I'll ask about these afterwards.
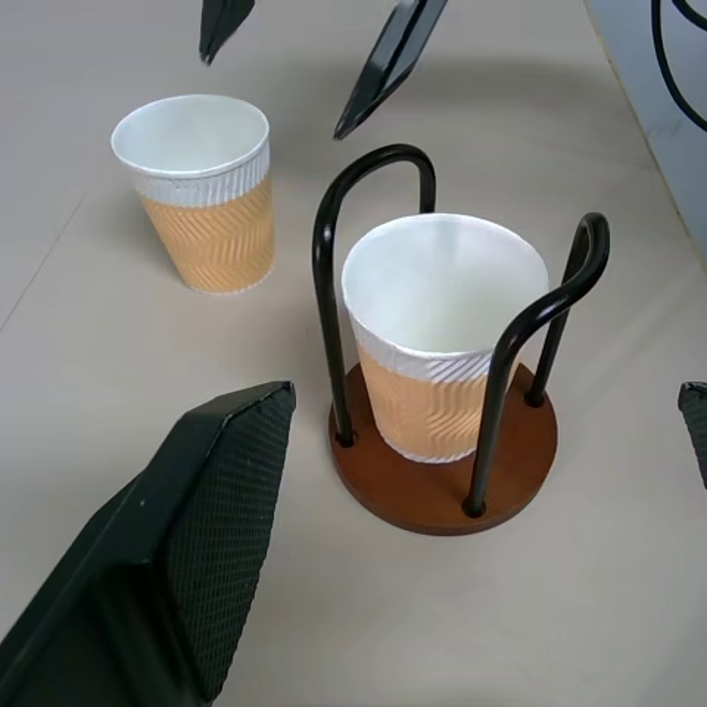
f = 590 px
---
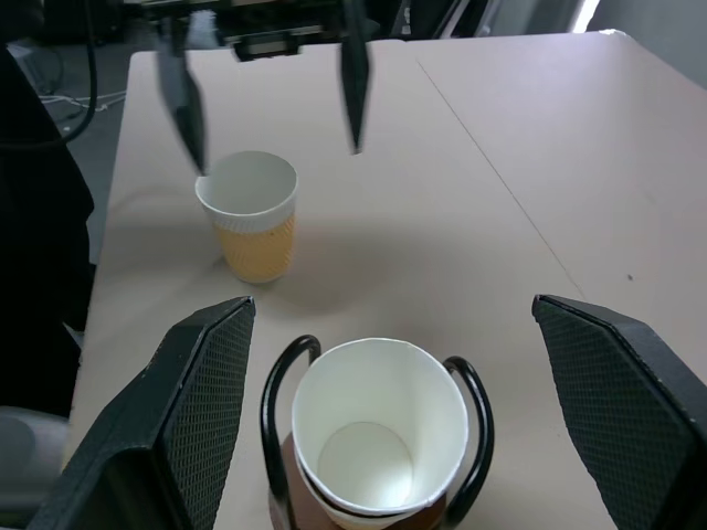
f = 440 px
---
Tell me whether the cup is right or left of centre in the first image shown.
Left

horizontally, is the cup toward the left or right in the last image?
Left

